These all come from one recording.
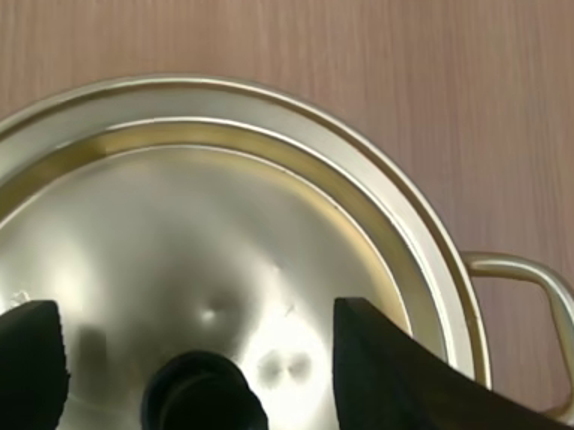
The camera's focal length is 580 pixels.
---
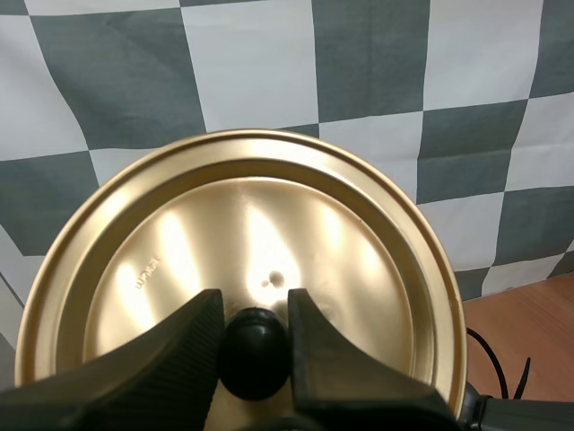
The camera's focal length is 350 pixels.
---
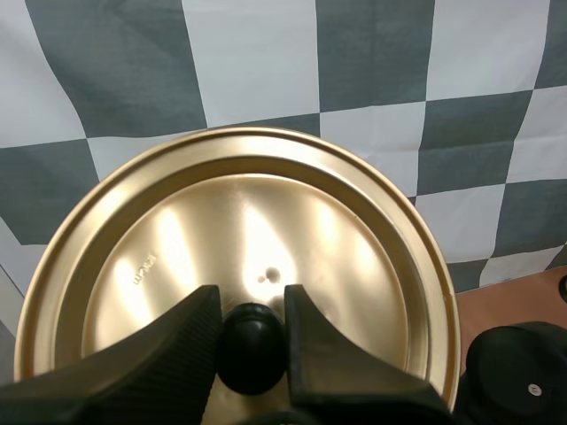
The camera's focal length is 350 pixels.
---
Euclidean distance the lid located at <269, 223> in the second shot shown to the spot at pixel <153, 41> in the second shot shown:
35.8cm
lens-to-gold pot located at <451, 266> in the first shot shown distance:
17.0cm
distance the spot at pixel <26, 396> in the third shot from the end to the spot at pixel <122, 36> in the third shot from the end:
15.9cm
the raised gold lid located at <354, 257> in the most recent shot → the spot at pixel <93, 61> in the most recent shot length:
40.0cm
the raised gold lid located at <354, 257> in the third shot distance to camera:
15.8cm
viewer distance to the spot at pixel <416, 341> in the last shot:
15.0cm
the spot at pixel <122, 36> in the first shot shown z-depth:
22.2cm
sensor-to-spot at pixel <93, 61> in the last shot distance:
39.5cm
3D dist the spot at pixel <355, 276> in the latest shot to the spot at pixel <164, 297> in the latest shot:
8.4cm
